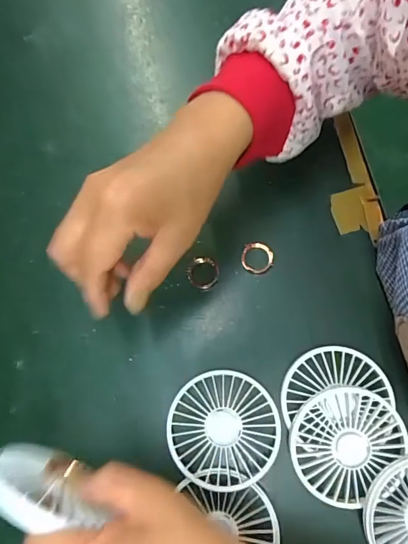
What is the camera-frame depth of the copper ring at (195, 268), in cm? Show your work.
Edge pixels: (204, 256), (204, 291)
True size across the view ~ 3.1 cm
Size in pixels = 291 - 256 = 35 px
Focal length ~ 410 px
Distance = focal length * true size / size in pixels = 410 * 3.1 / 35 = 36.3 cm
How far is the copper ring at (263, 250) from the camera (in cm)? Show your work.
Edge pixels: (241, 258), (273, 258)
True size across the view ~ 3.0 cm
Size in pixels = 273 - 241 = 32 px
Distance = focal length * true size / size in pixels = 410 * 3.0 / 32 = 38.4 cm
